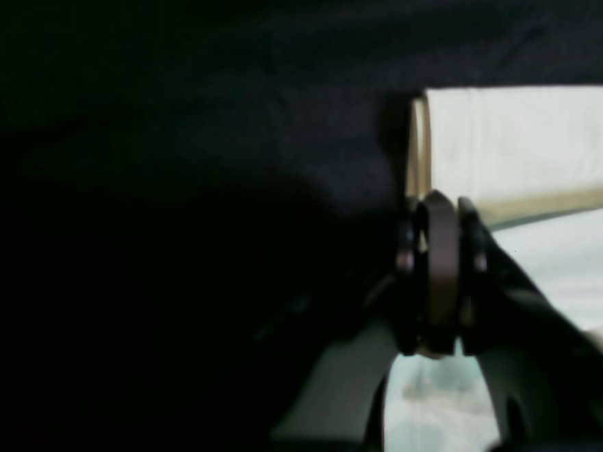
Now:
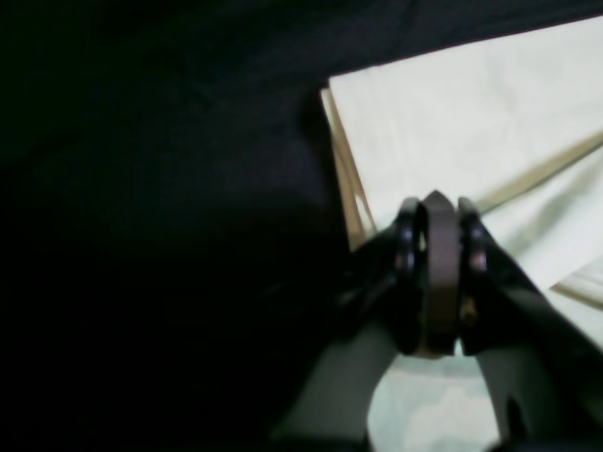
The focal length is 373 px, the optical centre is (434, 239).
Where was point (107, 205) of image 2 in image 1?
[142, 199]
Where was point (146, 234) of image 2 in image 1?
[180, 235]
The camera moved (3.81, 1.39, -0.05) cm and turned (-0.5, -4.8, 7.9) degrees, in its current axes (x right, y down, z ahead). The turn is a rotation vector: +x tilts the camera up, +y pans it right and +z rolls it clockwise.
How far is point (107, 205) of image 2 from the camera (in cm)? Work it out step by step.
In image 1: (142, 199)
Lens distortion: small
With the camera's turn undone = (142, 199) rotated by (0.5, 4.8, -7.9) degrees = (186, 234)
Disparity in x = 186 - 107 = 79 px
Pixels from centre = 186 - 434 = -248 px
Depth = (focal length · move right - pixels from centre · move ahead) / disparity = (373 · 3.81 - (-248) · (-0.05)) / 79 = (1421.13 - 12.4) / 79 = 1408.73 / 79 = 17.8 cm
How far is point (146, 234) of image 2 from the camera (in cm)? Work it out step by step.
In image 1: (180, 235)
Lens distortion: small
With the camera's turn undone = (180, 235) rotated by (0.5, 4.8, -7.9) degrees = (225, 263)
Disparity in x = 225 - 146 = 79 px
Pixels from centre = 225 - 434 = -209 px
Depth = (focal length · move right - pixels from centre · move ahead) / disparity = (373 · 3.81 - (-209) · (-0.05)) / 79 = (1421.13 - 10.45) / 79 = 1410.68 / 79 = 17.9 cm
